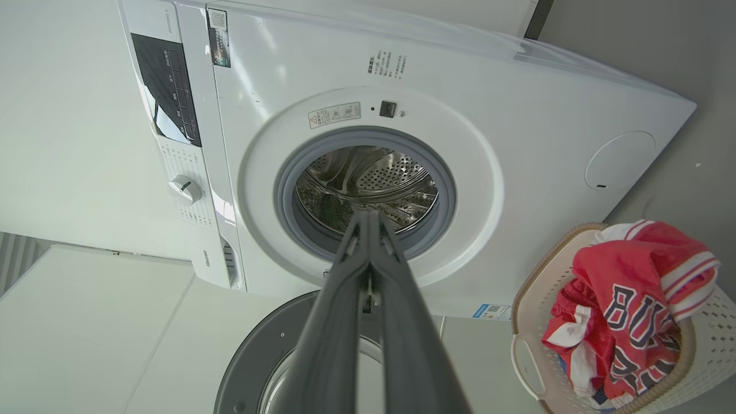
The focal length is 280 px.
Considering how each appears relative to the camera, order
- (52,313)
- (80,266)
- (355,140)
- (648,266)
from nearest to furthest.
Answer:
(648,266) < (355,140) < (52,313) < (80,266)

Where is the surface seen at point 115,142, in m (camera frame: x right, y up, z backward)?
(-1.002, 0.253, -1.109)

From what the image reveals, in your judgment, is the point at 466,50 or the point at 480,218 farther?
the point at 480,218

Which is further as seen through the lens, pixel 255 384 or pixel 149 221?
pixel 149 221

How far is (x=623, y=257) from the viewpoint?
0.317m

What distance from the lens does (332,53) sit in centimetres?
35.5

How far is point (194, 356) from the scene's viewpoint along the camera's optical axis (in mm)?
1262

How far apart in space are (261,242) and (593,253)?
56.3cm

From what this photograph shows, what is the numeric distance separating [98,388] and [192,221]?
1.171 m

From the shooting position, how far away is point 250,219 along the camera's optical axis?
1.830 ft

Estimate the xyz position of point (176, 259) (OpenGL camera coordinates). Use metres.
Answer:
(-1.069, -0.308, -1.595)

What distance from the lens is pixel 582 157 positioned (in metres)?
0.444

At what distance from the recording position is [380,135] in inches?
17.48

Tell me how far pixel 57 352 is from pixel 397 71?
1.790 metres

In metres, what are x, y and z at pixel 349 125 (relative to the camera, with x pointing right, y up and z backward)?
(-0.024, 0.124, -0.437)

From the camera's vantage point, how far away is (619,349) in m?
0.310

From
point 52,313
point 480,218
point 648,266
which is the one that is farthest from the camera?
point 52,313

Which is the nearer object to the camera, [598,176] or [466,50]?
[466,50]

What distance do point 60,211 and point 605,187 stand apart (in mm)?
2135

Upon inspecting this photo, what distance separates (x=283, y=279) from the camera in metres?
0.656

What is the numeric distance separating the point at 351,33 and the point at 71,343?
1.756 metres

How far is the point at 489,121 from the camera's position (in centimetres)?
40.8

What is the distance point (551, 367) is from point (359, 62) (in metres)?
0.619
